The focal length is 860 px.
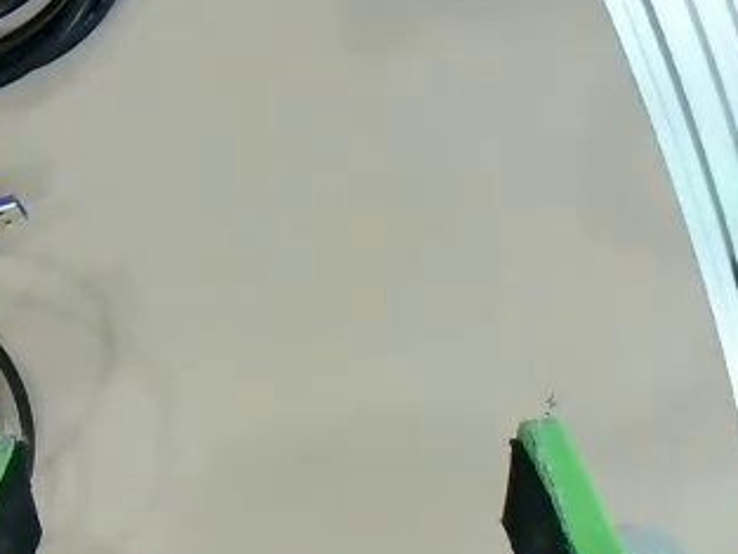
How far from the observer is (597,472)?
372 mm

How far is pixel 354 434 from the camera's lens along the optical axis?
1.089 ft

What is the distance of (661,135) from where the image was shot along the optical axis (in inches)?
19.86

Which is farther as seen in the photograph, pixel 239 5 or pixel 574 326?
pixel 574 326

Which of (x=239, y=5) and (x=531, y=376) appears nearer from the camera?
(x=239, y=5)

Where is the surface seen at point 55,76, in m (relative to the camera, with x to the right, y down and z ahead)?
(-0.103, -0.066, 0.264)

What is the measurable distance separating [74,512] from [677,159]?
40.3 centimetres

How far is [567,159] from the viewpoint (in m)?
0.323

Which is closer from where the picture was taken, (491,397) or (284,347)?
(284,347)

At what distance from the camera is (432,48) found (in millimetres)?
296

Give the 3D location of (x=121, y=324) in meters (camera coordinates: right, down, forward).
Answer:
(-0.087, 0.017, 0.294)

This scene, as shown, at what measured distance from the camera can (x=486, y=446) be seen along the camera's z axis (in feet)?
1.151

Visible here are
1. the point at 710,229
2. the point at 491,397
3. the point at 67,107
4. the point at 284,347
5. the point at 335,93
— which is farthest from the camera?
the point at 710,229

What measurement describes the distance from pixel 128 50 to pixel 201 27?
0.026 m

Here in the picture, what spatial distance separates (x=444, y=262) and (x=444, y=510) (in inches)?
4.31

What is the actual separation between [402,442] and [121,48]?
7.27 inches

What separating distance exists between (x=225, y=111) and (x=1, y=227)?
86mm

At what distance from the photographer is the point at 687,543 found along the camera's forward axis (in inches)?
15.94

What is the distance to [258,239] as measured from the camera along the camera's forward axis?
0.299 meters

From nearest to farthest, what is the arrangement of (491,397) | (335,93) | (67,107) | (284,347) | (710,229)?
(67,107) < (335,93) < (284,347) < (491,397) < (710,229)

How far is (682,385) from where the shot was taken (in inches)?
14.64

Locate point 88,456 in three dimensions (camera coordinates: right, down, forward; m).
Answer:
(-0.104, 0.069, 0.305)
